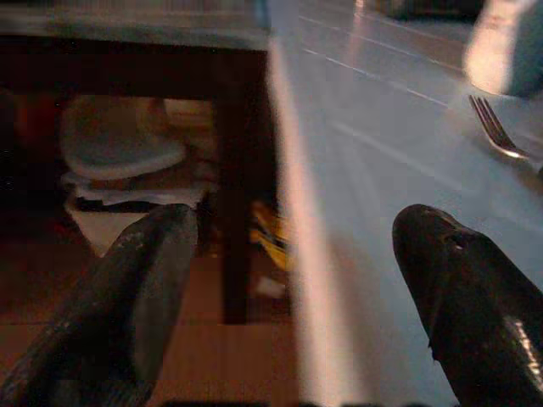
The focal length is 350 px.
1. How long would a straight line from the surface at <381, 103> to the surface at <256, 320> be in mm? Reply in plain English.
694mm
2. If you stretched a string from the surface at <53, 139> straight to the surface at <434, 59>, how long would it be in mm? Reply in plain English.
Just about 932mm.
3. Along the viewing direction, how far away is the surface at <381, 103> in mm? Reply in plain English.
That's 249mm.
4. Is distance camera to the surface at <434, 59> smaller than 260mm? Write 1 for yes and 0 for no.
0
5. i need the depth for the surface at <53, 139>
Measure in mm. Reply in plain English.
Estimated at 898mm.
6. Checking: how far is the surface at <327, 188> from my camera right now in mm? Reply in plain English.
About 171mm.
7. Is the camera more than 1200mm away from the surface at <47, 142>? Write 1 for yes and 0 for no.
0
